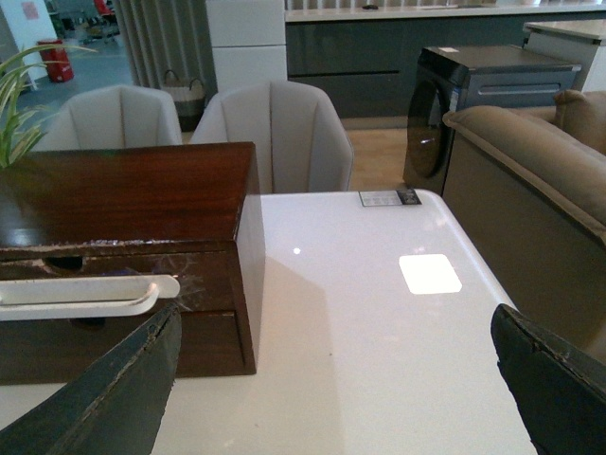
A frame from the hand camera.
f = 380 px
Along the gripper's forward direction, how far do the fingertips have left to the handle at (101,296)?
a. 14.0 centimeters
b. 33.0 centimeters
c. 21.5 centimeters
c. 21.5 centimeters
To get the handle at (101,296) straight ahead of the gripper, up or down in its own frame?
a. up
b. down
b. down
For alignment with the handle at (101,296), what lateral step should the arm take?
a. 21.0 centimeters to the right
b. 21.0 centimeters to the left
b. 21.0 centimeters to the left
